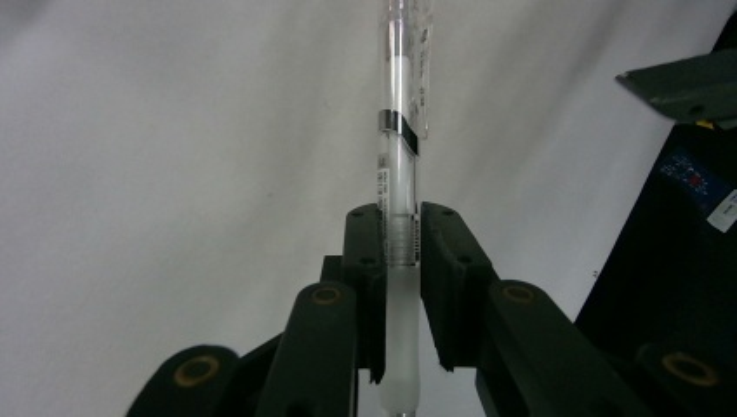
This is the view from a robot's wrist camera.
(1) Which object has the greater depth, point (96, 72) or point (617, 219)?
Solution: point (617, 219)
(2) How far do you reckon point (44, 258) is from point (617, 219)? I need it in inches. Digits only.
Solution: 9.2
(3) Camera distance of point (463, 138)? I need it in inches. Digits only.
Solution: 6.4
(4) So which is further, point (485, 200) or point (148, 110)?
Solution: point (485, 200)
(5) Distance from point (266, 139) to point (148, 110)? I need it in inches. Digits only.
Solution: 1.7
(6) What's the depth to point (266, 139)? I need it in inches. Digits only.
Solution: 5.7
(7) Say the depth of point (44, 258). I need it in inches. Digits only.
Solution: 5.0
